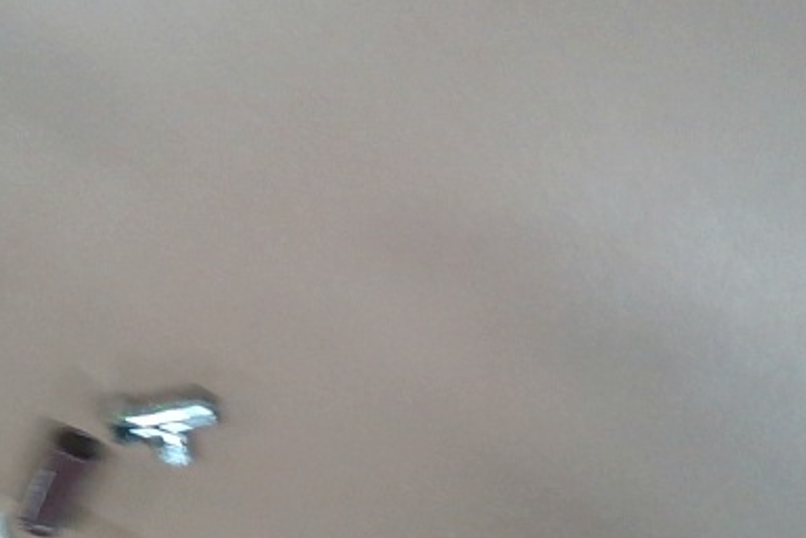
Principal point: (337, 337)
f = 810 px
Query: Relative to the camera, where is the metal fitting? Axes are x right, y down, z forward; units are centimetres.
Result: [-9.6, 4.9, 46.3]
